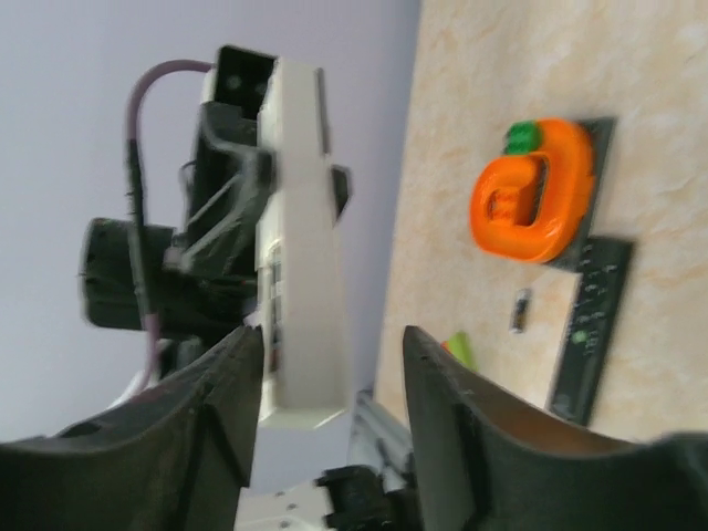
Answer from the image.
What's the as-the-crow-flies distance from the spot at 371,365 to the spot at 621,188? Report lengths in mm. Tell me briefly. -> Estimated: 544 millimeters.
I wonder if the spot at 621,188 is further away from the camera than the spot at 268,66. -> Yes
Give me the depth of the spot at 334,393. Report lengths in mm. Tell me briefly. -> About 147 millimeters from the camera.
